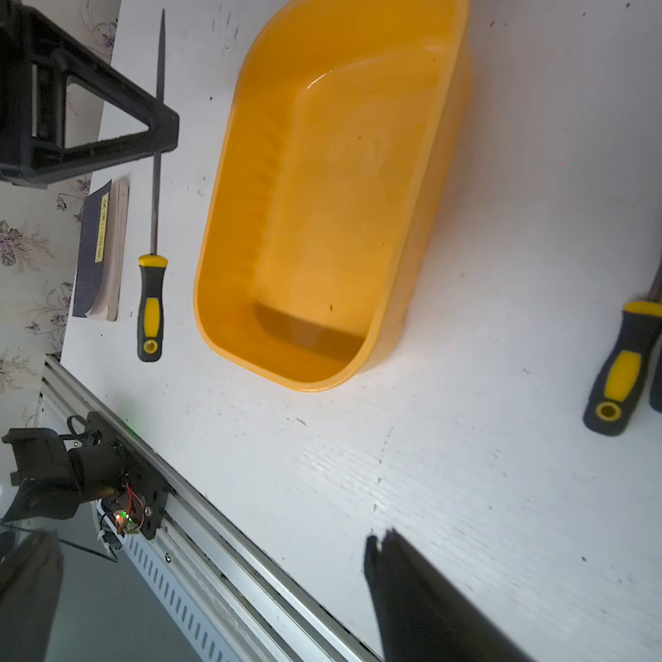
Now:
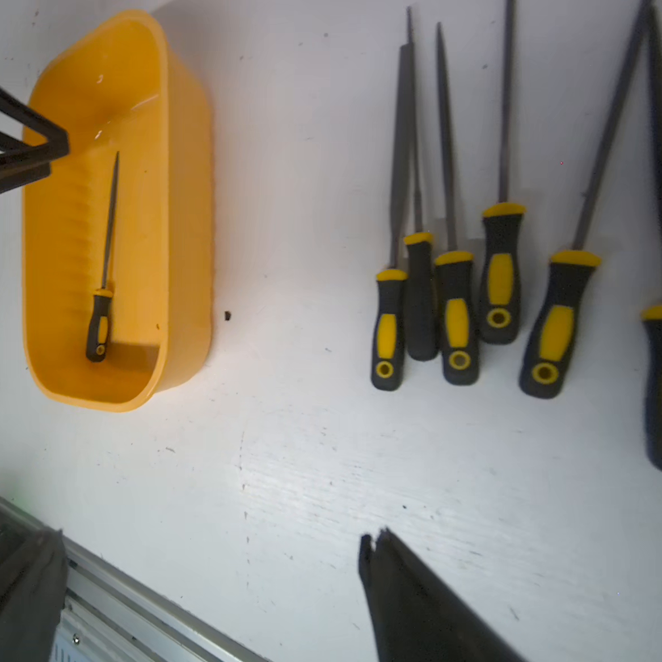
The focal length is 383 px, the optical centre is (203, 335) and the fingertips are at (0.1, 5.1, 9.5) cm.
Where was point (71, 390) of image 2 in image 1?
[234, 348]
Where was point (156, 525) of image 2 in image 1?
[268, 485]
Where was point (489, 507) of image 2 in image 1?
out of view
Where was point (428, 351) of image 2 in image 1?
out of view
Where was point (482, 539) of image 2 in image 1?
out of view
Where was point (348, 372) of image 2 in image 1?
[551, 402]
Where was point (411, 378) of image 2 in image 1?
[642, 428]
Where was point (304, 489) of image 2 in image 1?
[454, 504]
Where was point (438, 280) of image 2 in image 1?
out of view
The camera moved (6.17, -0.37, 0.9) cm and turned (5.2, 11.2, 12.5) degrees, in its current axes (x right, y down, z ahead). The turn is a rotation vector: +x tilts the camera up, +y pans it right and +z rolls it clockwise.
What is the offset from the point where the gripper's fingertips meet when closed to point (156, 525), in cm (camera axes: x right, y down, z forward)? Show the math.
In image 1: (268, 485)
Lens distortion: small
Corrected for the turn = (268, 485) rotated by (-5.2, -11.2, -12.5) degrees = (229, 513)
Parallax in x = 229 - 156 = 73 px
Pixels from centre = 229 - 203 = 26 px
Depth = (focal length · move right - pixels from centre · move ahead) / parallax = (383 · 6.17 - 26 · 0.9) / 73 = (2363.11 - 23.4) / 73 = 2339.71 / 73 = 32.1 cm
Right of the camera ≈ -3.9 cm
Down from the camera ≈ 14.9 cm
Offset = (right, down, depth) - fingertips = (-3.9, 14.9, 32.1) - (0.1, 5.1, 9.5) = (-4.0, 9.8, 22.6) cm
If I closed now, would that point be between the fingertips? no
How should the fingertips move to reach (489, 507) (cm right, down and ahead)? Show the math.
In image 1: out of view, so can't triangulate
Estimated depth ≈ 19.0 cm
Right of the camera ≈ 14.2 cm
Down from the camera ≈ 8.0 cm
Offset = (right, down, depth) - fingertips = (14.2, 8.0, 19.0) - (0.1, 5.1, 9.5) = (14.1, 2.9, 9.5) cm
If I closed now, would that point be between the fingertips? no
